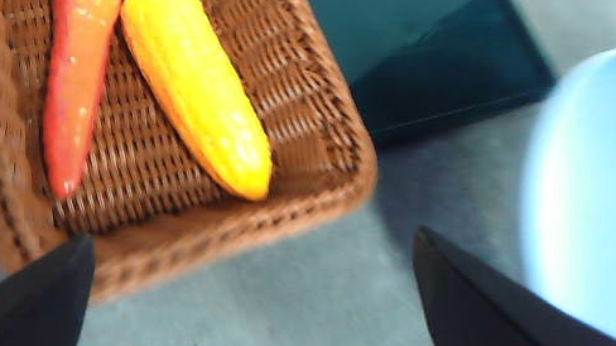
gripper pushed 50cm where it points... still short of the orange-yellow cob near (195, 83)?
No
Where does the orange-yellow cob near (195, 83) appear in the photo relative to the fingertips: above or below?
Above
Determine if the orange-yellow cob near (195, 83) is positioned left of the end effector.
Yes
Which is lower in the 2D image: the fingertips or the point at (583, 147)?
The fingertips
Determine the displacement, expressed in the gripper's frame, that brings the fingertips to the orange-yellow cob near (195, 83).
Left by 3.4cm, down by 2.4cm, forward by 18.7cm
